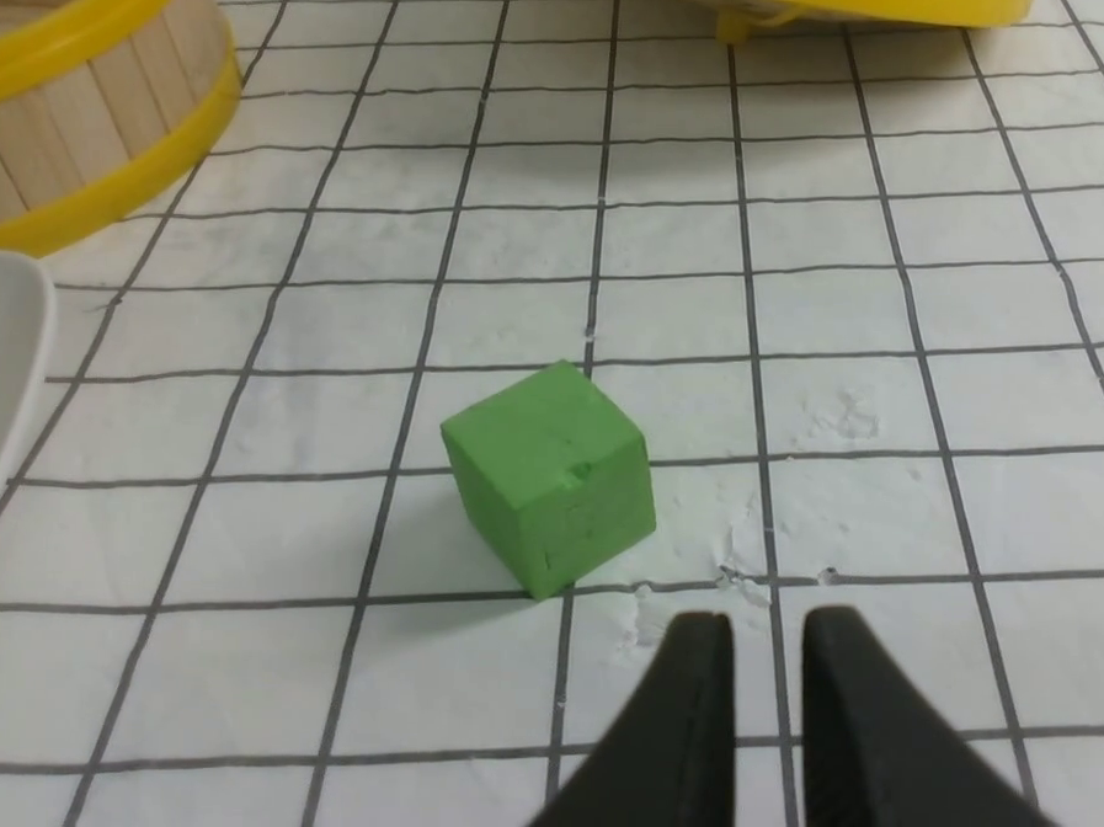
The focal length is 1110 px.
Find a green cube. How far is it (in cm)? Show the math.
Location: (550, 476)
Opposite edges: (500, 391), (608, 559)
Size in pixels = √((608 − 500)² + (559 − 391)²) = 200 px
Real size ≈ 4.7 cm
Depth = focal length × real size / size in pixels = 1110 × 4.7 / 200 = 26.1 cm
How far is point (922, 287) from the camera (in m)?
0.34
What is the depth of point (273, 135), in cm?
41.4
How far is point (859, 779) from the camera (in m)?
0.09
